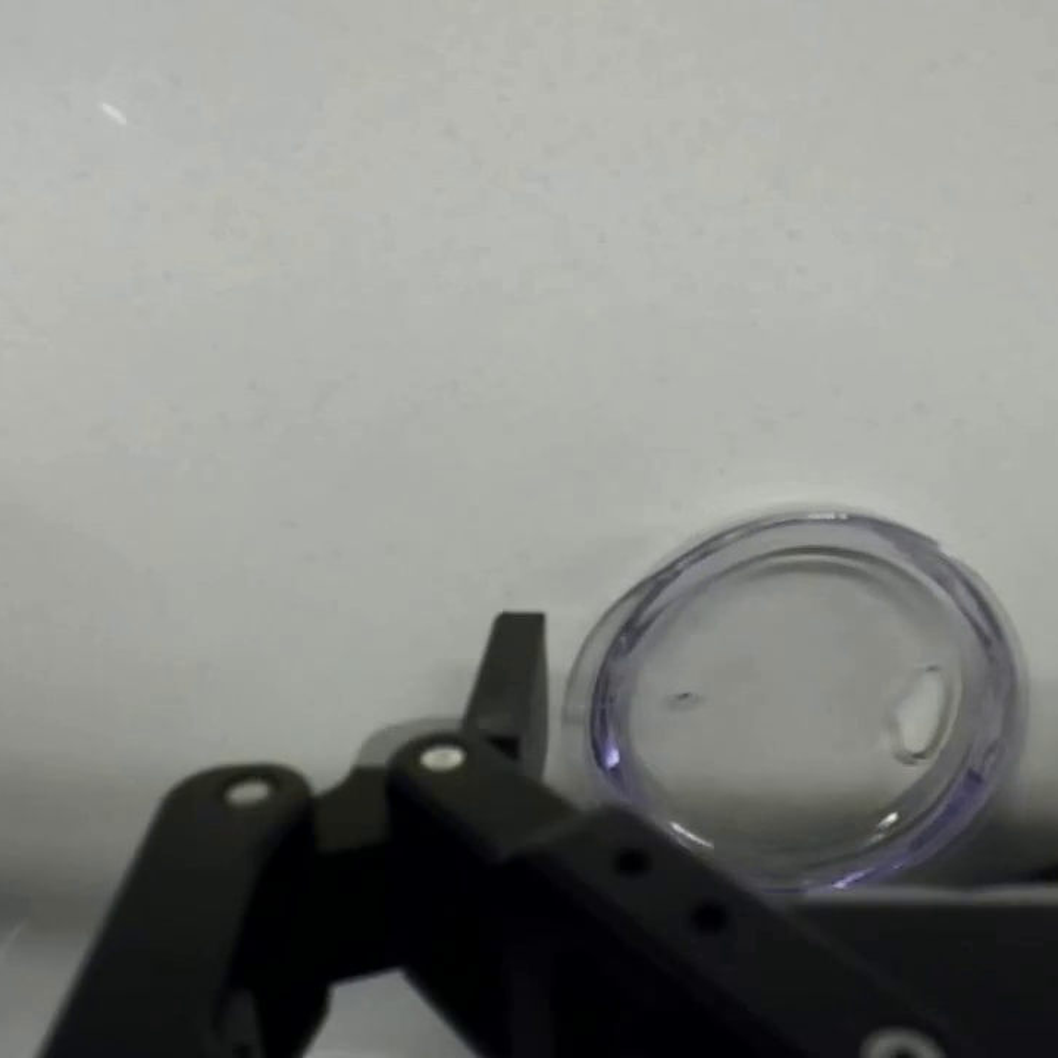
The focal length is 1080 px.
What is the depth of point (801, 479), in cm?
19.1
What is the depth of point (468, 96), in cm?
17.0
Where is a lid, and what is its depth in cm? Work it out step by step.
Position in the image: (800, 678)
Edges: (636, 588), (985, 798)
Apparent size = √((985 − 636)² + (798 − 588)²) = 407 px
Physical size ≈ 8.1 cm
Depth = focal length × physical size ÷ apparent size = 1080 × 8.1 ÷ 407 = 21.5 cm
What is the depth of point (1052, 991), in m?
0.085
